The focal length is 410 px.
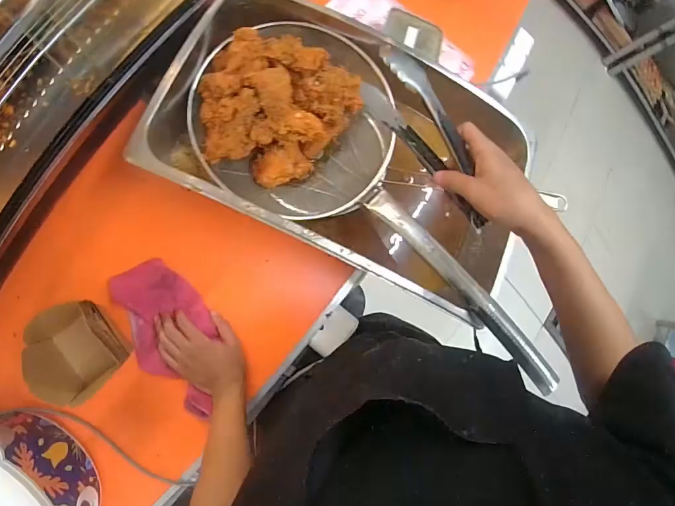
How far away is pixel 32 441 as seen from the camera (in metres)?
0.405

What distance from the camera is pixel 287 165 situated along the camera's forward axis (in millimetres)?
561

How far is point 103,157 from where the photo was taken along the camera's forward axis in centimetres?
58.6

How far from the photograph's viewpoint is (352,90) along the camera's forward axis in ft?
1.857

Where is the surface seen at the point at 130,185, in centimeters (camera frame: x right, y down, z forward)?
(-33.5, -11.7, 59.7)

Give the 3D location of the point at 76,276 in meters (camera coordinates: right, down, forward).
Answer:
(-0.402, 0.035, 0.533)

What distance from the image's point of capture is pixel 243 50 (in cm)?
48.8

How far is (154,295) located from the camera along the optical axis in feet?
1.814

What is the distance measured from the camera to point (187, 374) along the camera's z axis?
543mm

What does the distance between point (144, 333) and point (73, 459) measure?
0.235 meters

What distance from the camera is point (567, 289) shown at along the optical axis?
0.342 m

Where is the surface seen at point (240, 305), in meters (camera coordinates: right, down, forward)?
(-0.166, 0.090, 0.678)

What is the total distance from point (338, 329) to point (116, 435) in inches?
15.82

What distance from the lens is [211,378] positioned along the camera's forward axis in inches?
21.17
